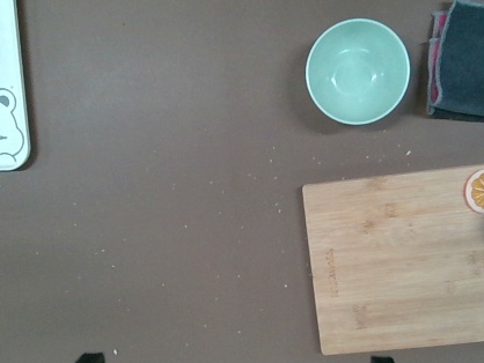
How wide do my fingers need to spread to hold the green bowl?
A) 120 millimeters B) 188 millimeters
A
